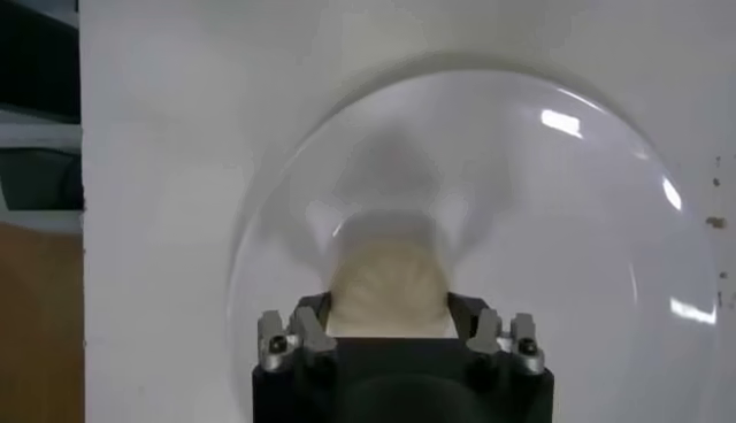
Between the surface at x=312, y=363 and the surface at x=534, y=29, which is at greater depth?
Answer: The surface at x=534, y=29.
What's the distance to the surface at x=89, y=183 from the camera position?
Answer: 24.3 cm.
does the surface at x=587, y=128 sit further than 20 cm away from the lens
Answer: Yes.
